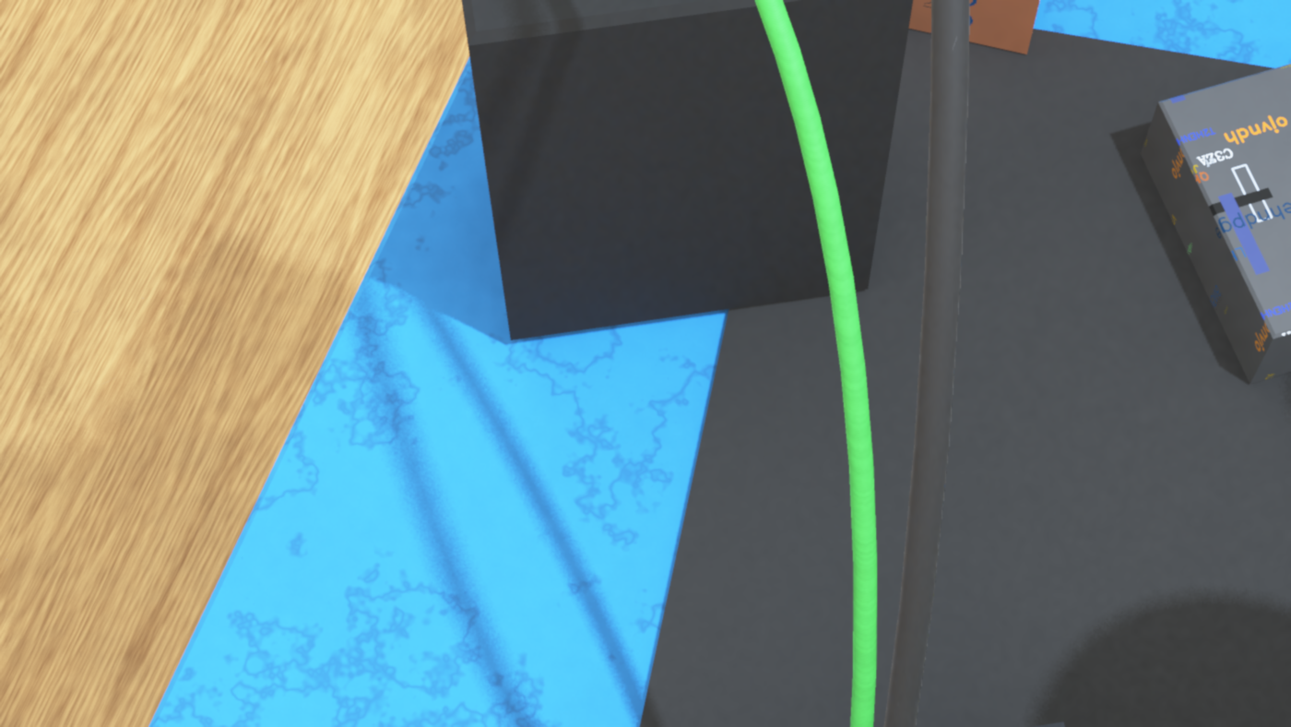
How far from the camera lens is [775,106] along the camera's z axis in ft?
1.810

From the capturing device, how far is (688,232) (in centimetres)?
60.0

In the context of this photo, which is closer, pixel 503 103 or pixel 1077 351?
pixel 503 103

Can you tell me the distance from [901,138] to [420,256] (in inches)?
5.41

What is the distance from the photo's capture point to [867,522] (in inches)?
18.22

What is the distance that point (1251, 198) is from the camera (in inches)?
24.58

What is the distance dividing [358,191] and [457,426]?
95.8cm

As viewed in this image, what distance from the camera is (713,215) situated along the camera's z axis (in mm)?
594

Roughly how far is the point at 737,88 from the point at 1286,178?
6.70 inches

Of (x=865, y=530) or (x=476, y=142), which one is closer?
(x=865, y=530)

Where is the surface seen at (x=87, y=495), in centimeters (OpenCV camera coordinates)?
(-34.5, 8.2, 148.1)

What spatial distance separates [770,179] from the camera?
0.582 meters

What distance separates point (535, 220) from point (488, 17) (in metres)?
0.082

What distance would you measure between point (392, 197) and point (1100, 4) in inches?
36.61

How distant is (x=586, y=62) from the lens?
1.715ft

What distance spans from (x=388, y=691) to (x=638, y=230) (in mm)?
132

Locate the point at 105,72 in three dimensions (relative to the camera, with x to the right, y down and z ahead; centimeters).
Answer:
(-36.4, -19.6, 161.4)

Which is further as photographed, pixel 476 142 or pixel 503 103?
pixel 476 142

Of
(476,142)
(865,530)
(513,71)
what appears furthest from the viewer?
(476,142)

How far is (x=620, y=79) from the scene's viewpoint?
53.1cm

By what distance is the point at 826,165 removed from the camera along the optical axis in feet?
1.436

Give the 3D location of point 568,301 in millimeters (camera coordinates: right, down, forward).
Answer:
(-20, -16, 624)

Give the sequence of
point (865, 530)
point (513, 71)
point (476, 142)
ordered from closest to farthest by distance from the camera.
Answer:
1. point (865, 530)
2. point (513, 71)
3. point (476, 142)
